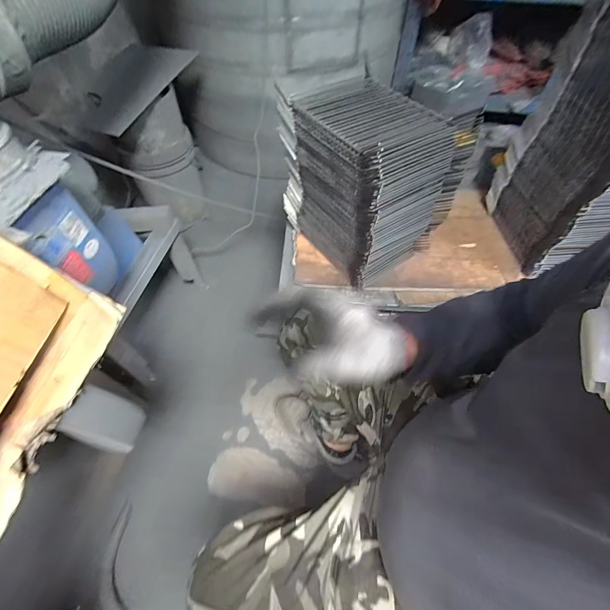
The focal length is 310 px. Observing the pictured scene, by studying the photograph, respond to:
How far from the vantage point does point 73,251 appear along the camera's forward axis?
0.584 metres

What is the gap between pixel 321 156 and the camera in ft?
1.835

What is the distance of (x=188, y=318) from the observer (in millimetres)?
1190

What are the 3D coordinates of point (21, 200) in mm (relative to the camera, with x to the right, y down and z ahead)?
(-418, -154, 461)

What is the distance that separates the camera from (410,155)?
511mm

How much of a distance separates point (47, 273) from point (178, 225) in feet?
2.492

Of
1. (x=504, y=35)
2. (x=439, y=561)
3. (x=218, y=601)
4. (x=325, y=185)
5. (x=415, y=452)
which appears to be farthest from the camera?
(x=504, y=35)

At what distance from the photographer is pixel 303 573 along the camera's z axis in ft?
1.486

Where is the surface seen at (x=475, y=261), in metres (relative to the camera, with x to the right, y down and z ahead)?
(0.427, -0.109, 0.783)

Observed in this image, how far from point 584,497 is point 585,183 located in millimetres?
658

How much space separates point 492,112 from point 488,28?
0.412 meters

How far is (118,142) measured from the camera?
1.132 metres

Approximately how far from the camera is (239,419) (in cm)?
108.9

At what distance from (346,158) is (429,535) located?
1.658 feet

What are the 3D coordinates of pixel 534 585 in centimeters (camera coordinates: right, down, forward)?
(14.7, 17.9, 20.0)

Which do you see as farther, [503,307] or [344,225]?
[344,225]

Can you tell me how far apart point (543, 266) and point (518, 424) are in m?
0.611

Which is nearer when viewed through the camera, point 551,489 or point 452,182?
point 551,489

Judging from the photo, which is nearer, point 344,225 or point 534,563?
point 534,563

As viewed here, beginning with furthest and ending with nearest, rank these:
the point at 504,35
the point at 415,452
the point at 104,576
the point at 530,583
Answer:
the point at 504,35
the point at 104,576
the point at 415,452
the point at 530,583

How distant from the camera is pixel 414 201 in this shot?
0.596 m

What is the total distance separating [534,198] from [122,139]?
51.82 inches

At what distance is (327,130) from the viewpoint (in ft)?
1.687
